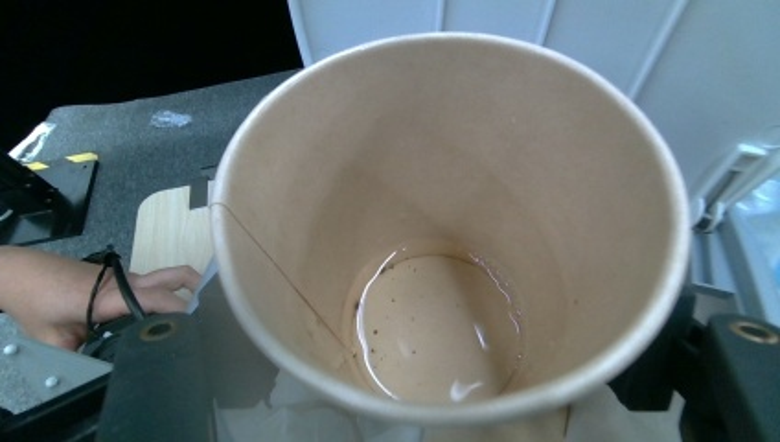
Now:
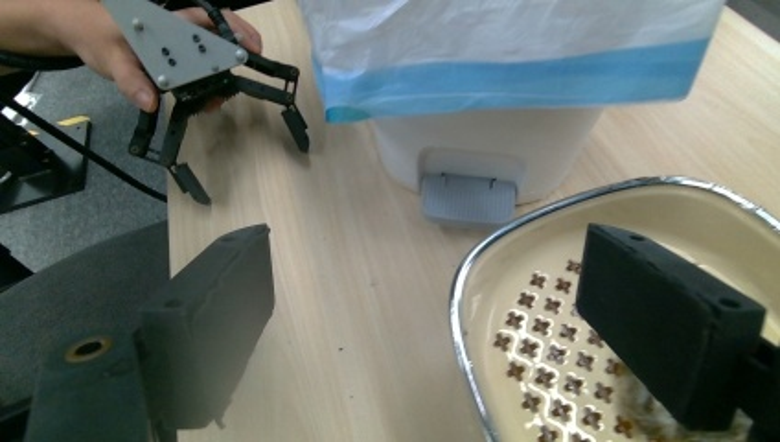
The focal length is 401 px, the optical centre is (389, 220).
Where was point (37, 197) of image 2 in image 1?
[37, 238]
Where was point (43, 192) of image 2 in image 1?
[43, 231]
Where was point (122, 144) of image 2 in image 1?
[125, 189]
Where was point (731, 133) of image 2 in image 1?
out of view
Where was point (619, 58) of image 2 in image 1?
out of view
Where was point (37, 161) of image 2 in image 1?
[39, 201]
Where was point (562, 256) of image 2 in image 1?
out of view
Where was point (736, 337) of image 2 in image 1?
on the gripper
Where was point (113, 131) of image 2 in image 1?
[118, 174]
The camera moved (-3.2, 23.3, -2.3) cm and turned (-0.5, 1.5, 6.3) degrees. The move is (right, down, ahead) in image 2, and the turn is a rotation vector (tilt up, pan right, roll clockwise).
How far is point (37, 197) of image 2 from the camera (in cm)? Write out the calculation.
Match in image 1: (37, 238)
Lens distortion: small
Without the rotation = (37, 238) rotated by (0.5, -1.5, -6.3) degrees = (22, 275)
Shift in y = 275 - 197 = 78 px
Pixels from centre = 275 - 220 = 55 px
Depth = (focal length * move down - pixels from centre * move ahead) / shift = (401 * 23.3 - 55 * (-2.3)) / 78 = (9343.3 - (-126.5)) / 78 = 9469.8 / 78 = 121.4 cm
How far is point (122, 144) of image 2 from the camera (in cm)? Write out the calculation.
Match in image 1: (125, 189)
Lens distortion: small
Without the rotation = (125, 189) rotated by (0.5, -1.5, -6.3) degrees = (108, 215)
Shift in y = 215 - 144 = 71 px
Pixels from centre = 215 - 220 = -5 px
Depth = (focal length * move down - pixels from centre * move ahead) / shift = (401 * 23.3 - (-5) * (-2.3)) / 71 = (9343.3 - 11.5) / 71 = 9331.8 / 71 = 131.4 cm
